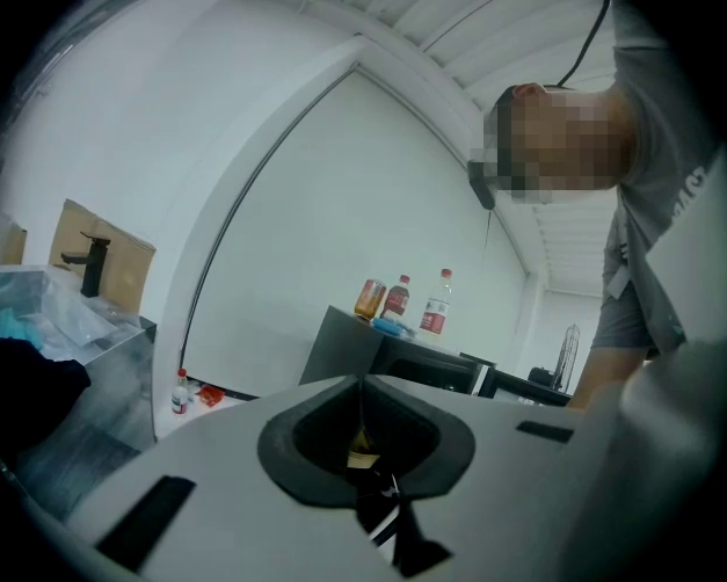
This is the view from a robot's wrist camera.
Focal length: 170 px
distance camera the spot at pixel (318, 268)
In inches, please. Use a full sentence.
The spot at pixel (318, 268) is at a depth of 29.5 inches.
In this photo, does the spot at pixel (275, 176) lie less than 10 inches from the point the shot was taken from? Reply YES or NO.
NO
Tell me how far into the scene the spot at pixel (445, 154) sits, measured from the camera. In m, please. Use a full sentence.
The spot at pixel (445, 154) is at a depth of 1.097 metres.
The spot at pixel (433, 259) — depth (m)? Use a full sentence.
The spot at pixel (433, 259) lies at roughly 1.070 metres from the camera.
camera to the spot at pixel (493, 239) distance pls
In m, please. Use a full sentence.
The z-distance from the camera to the spot at pixel (493, 239) is 1.498 metres.
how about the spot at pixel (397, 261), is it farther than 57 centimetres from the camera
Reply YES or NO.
YES
